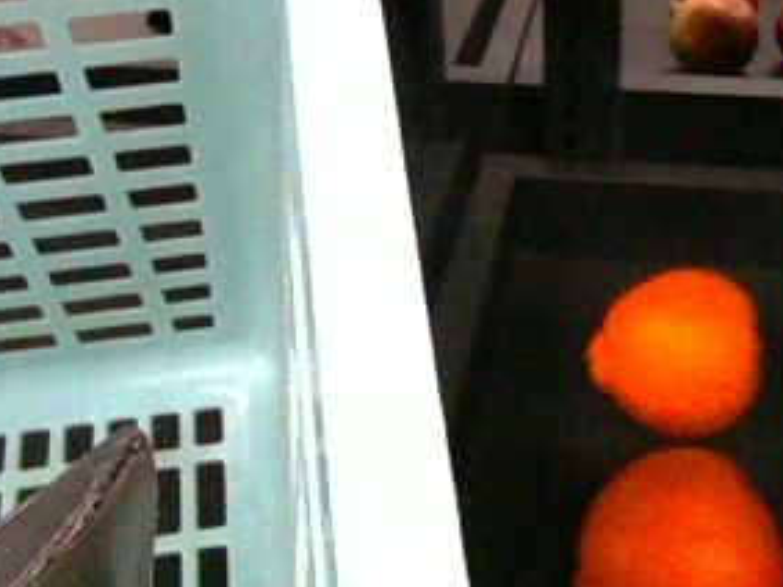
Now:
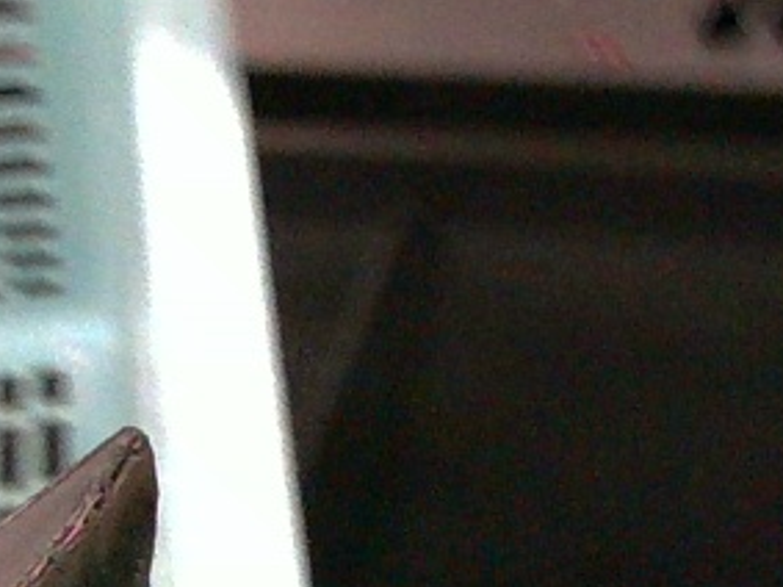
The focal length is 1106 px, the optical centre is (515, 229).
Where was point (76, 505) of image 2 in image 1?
on the gripper
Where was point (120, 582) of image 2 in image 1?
on the gripper
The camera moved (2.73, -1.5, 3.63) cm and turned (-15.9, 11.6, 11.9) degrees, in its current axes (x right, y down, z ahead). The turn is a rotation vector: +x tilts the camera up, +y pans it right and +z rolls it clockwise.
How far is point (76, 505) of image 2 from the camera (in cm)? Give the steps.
In image 1: it moves with the camera, so can't triangulate
Depth: about 8.6 cm
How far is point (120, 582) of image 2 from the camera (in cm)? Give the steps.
In image 1: it moves with the camera, so can't triangulate
Depth: about 9.1 cm
